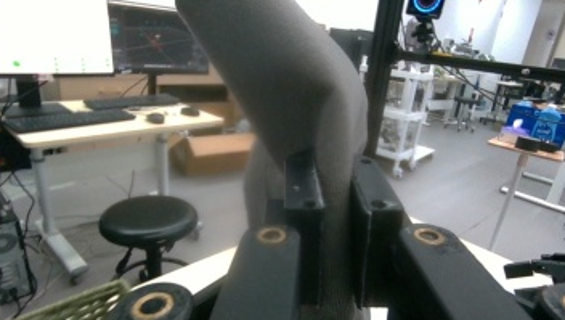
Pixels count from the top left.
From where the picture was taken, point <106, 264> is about 155 cm away.
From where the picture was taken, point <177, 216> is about 117 cm away.
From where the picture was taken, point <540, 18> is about 383 cm away.
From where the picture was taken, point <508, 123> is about 153 cm away.
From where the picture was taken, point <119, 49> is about 166 cm away.
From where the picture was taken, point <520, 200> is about 280 cm away.
